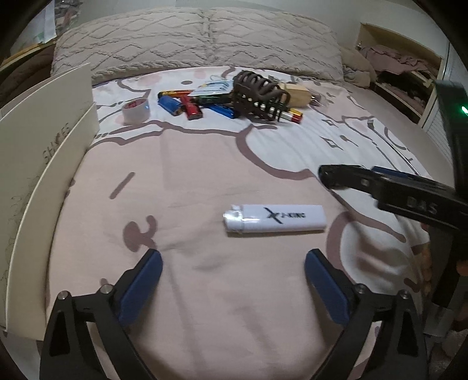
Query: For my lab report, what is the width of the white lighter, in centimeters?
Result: ~2 centimeters.
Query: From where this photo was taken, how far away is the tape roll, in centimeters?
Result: ~21 centimeters.
